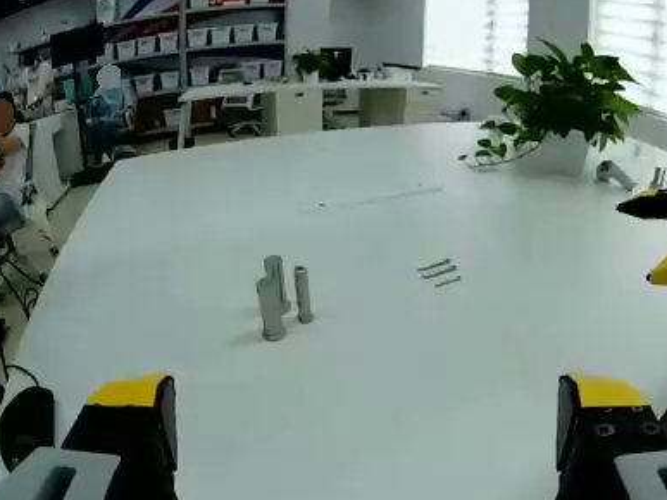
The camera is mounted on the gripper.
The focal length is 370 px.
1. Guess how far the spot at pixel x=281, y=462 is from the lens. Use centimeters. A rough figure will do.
Roughly 24 cm.
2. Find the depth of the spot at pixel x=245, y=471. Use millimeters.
Roughly 232 mm.
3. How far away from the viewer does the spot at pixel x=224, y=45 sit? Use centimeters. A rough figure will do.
Roughly 432 cm.
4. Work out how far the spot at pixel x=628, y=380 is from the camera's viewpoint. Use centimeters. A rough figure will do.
Roughly 26 cm.
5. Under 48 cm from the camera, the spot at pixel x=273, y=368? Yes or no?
Yes.
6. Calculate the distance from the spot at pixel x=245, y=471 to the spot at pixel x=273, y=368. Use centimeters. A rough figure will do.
Roughly 11 cm.
